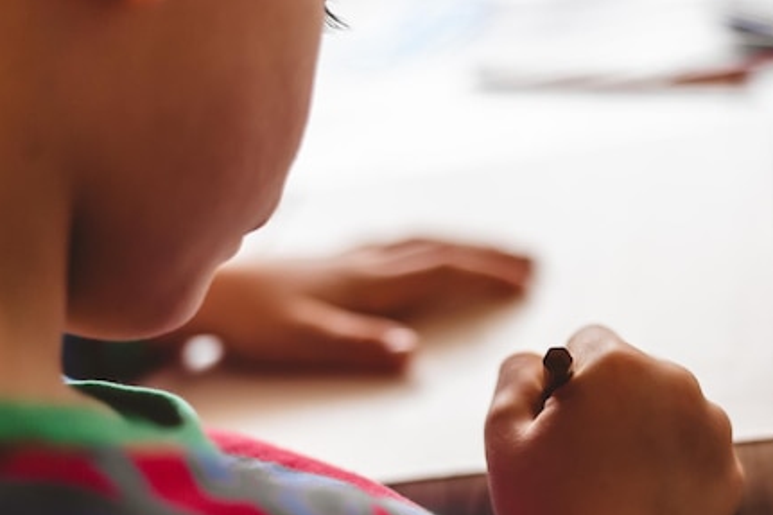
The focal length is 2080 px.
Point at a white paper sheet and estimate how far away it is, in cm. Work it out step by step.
Position in the image: (592, 264)
Edges: (194, 404), (770, 210)
Size in the image = sqrt((770 - 194)**2 + (404 - 210)**2) = 608 px
True size ~ 20.0 cm
Distance = focal length * true size / size in the image = 2080 * 20.0 / 608 = 68.4 cm
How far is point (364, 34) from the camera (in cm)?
98.6
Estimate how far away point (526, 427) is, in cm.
52.4
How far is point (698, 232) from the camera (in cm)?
70.3
